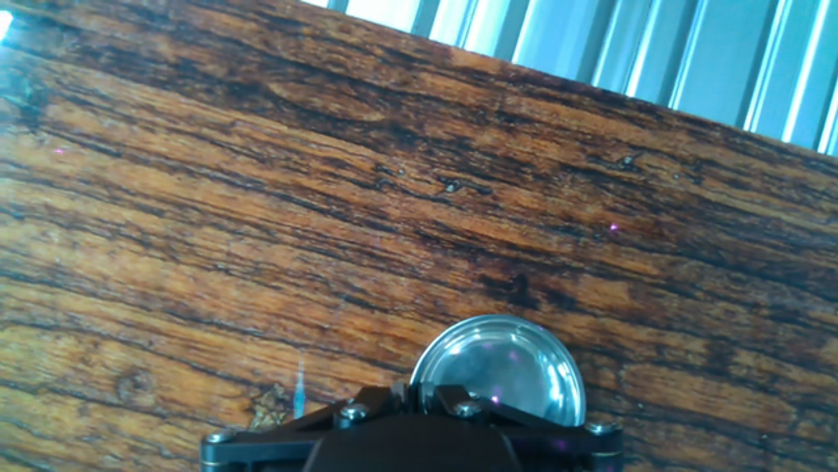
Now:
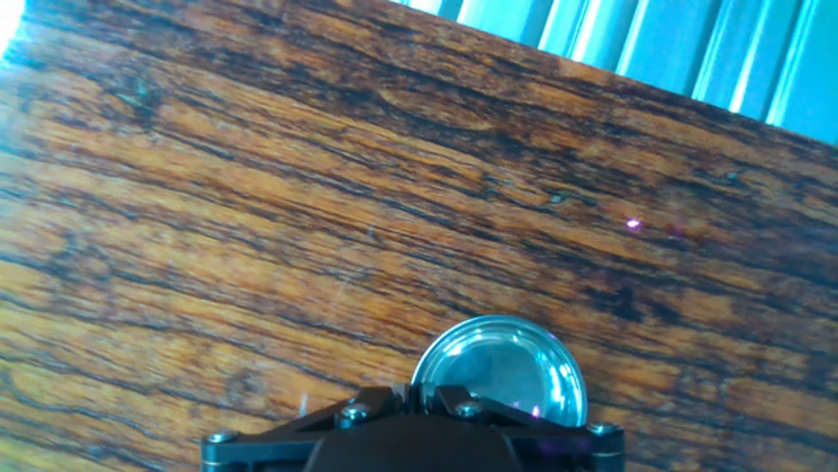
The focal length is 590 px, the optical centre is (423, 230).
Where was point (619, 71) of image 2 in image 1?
[514, 59]
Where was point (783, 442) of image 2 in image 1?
[685, 429]
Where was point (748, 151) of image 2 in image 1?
[644, 135]
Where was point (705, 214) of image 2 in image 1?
[600, 199]
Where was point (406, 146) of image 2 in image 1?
[297, 138]
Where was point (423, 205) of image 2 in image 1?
[315, 197]
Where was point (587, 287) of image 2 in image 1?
[482, 276]
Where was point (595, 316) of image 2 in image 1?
[490, 304]
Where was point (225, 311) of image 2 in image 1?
[113, 309]
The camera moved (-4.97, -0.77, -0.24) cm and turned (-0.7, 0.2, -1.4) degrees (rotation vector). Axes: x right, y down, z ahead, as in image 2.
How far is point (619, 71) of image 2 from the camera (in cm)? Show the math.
Same point in image 1: (514, 59)
Lens distortion: small
Corrected for the turn = (514, 59) rotated by (0.7, -0.2, 1.4) degrees = (516, 54)
Disparity in x = 516 - 619 = -103 px
Pixels from centre = 516 - 423 = 93 px
Depth = (focal length * move right - pixels from centre * move ahead) / disparity = (590 * (-4.97) - 93 * (-0.24)) / (-103) = (-2932.3 - (-22.32)) / (-103) = -2909.98 / (-103) = 28.3 cm
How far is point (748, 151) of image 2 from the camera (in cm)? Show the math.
Same point in image 1: (644, 135)
Lens distortion: small
Corrected for the turn = (644, 135) rotated by (0.7, -0.2, 1.4) degrees = (644, 133)
Disparity in x = 644 - 748 = -104 px
Pixels from centre = 644 - 423 = 221 px
Depth = (focal length * move right - pixels from centre * move ahead) / disparity = (590 * (-4.97) - 221 * (-0.24)) / (-104) = (-2932.3 - (-53.04)) / (-104) = -2879.26 / (-104) = 27.7 cm
